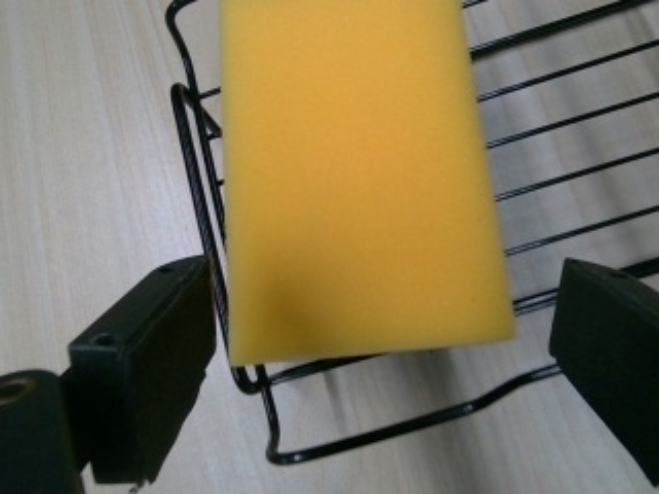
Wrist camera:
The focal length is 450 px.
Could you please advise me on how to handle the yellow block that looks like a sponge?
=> Please grasp it gently by its sides, as squeezing too hard could deform it.
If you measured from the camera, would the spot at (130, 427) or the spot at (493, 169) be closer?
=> The spot at (130, 427).
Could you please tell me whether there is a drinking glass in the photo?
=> No, there is no drinking glass in the photo.
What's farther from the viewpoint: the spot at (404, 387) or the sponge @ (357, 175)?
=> The spot at (404, 387).
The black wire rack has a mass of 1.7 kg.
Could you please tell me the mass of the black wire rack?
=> The mass of the black wire rack is 1.7 kg.
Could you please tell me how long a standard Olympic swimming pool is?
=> A standard Olympic swimming pool is 50 metres long.
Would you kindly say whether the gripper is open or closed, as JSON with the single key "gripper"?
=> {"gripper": "open"}
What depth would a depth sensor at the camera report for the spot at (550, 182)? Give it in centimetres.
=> About 17.3 cm.
